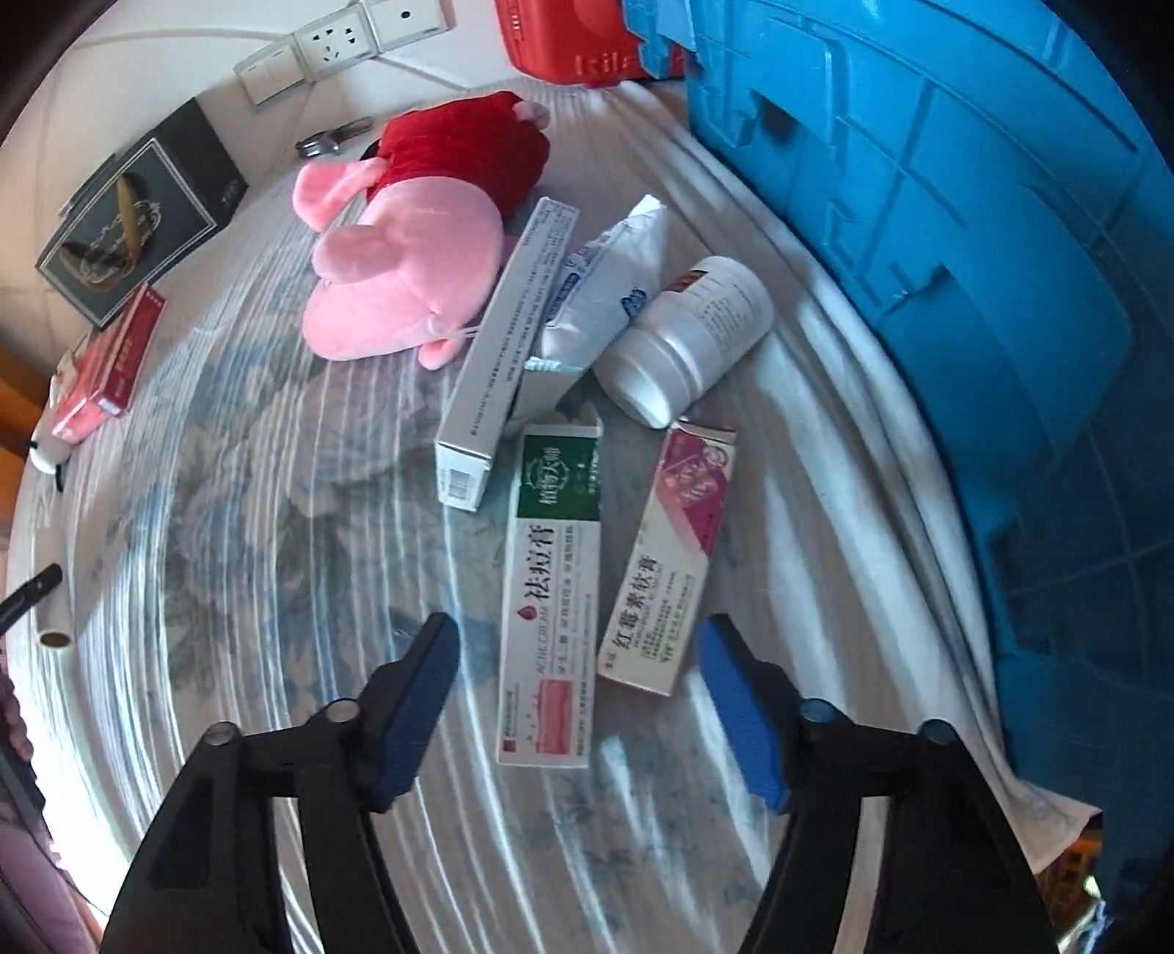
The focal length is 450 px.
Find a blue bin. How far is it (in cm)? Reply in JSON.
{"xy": [886, 180], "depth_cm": 8.4}
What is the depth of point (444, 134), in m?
0.175
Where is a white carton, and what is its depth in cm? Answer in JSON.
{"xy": [650, 627], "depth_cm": 15.2}
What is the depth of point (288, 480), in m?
0.205
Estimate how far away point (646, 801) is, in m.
0.145
